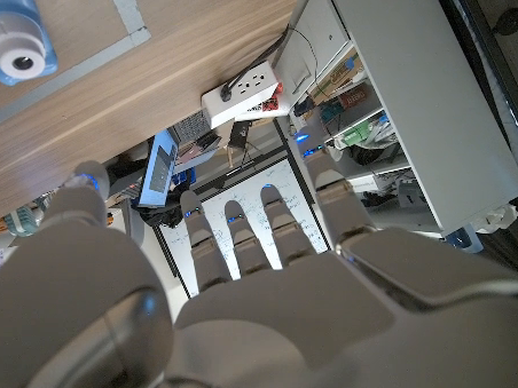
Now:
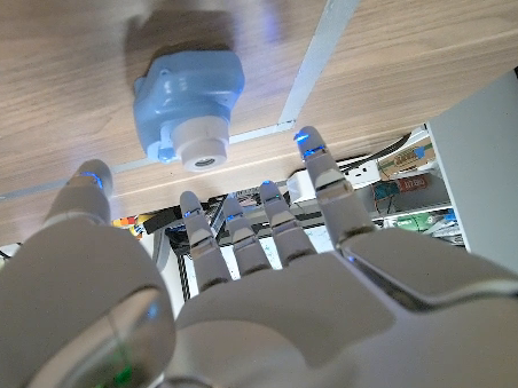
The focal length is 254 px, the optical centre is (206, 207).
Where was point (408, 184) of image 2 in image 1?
[350, 100]
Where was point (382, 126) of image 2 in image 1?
[249, 22]
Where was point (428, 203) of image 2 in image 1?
[367, 111]
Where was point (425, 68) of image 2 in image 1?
out of view
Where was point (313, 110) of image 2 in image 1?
[155, 11]
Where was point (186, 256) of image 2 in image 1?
[161, 225]
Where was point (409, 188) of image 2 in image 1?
[351, 103]
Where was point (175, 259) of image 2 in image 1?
[152, 231]
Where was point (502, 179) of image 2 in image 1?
[421, 70]
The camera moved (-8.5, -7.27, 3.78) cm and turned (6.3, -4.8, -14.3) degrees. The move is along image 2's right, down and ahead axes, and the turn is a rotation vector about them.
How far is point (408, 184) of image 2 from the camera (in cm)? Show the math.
In image 1: (350, 100)
Lens distortion: small, but non-square pixels can throw off triangulation
Depth ≈ 176.7 cm
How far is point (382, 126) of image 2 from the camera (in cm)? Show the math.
In image 1: (249, 22)
Lens distortion: small, but non-square pixels can throw off triangulation
Depth ≈ 32.0 cm
